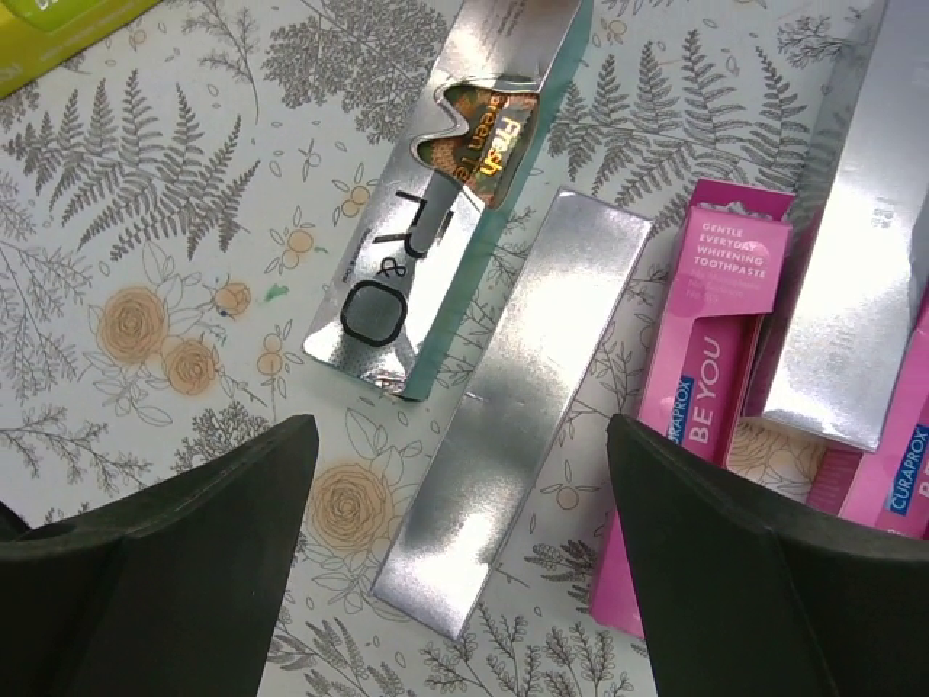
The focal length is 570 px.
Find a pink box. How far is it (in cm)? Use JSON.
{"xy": [723, 286], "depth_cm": 20.8}
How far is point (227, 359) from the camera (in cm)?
27.6
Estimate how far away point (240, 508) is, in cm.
10.0
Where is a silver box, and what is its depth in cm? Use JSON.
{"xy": [491, 453], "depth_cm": 20.6}
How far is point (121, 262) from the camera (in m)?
0.293
